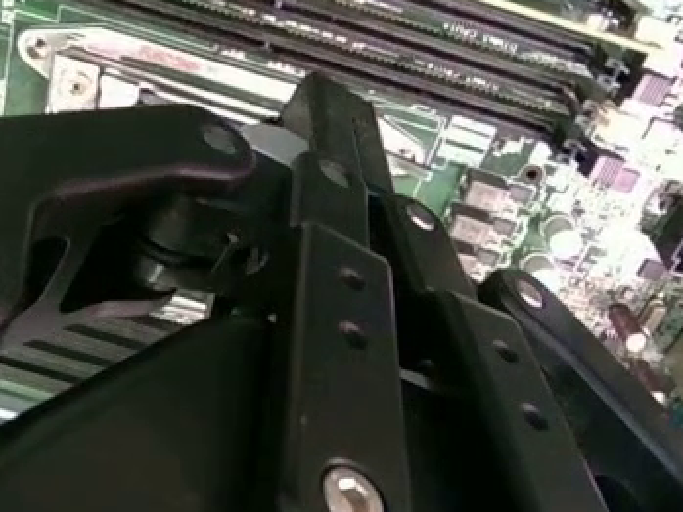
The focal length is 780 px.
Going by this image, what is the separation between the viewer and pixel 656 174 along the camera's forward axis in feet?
0.647

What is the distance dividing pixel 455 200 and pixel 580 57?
0.155 ft

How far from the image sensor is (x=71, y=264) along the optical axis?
0.095 m

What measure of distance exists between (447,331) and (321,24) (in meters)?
0.097

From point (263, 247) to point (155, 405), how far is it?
0.038 meters

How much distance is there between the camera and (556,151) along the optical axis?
17.9cm

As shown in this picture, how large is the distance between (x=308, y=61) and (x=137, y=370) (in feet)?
0.380

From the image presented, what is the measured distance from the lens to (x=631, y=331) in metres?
0.211

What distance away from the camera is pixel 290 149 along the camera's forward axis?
126mm

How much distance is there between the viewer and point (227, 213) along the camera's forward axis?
0.106 meters

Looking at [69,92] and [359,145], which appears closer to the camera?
[359,145]

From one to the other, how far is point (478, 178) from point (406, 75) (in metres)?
0.033

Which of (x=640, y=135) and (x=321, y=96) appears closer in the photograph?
(x=321, y=96)

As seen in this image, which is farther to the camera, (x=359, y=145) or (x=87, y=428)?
(x=359, y=145)

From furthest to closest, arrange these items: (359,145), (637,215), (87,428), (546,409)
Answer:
(637,215) → (359,145) → (546,409) → (87,428)

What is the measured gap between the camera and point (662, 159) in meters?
0.194

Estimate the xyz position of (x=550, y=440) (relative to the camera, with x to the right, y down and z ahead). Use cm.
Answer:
(2.1, 1.9, 8.4)

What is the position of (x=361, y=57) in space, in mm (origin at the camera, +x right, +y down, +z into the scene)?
(5, -46, 177)

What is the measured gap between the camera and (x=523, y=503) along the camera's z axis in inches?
2.96

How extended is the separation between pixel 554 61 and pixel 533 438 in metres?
0.118

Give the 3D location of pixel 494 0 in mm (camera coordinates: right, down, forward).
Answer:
(28, -47, 140)

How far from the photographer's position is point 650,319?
217mm

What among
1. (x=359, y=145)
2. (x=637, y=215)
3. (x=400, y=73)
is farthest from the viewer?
(x=637, y=215)
